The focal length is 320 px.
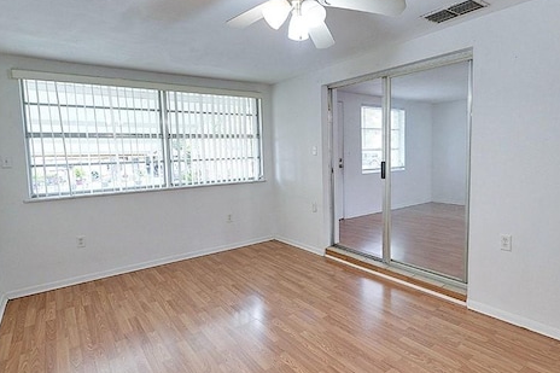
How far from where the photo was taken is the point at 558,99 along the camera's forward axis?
1.99 meters

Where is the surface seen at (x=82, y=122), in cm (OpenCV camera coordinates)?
(-206, -68, 360)

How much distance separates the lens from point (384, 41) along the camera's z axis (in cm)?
292

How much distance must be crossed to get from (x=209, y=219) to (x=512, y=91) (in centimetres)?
362

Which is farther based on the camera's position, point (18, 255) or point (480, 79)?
point (18, 255)

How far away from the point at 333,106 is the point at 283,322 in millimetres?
2636

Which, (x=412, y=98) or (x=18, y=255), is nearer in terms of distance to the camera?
(x=18, y=255)

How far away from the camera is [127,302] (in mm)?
3082

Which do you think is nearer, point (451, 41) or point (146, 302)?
point (451, 41)

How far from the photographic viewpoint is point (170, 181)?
13.7 feet

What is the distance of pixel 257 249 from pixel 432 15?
339 cm

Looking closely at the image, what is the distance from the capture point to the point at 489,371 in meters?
1.82

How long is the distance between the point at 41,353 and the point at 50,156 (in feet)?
6.43

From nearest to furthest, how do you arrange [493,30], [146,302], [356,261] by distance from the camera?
1. [493,30]
2. [146,302]
3. [356,261]

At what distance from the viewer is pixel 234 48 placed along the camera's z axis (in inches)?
121

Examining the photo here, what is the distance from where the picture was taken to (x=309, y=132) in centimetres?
416

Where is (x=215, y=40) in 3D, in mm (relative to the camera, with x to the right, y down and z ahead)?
(-542, -1262, 2832)

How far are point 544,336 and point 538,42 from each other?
2.02 meters

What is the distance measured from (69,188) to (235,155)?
6.40 ft

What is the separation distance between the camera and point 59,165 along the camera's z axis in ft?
11.6

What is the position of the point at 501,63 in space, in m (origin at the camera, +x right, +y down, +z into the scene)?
(1.65, -0.91, 2.25)

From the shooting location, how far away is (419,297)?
282 centimetres

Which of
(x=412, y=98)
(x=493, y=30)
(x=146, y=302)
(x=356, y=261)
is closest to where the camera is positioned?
(x=493, y=30)
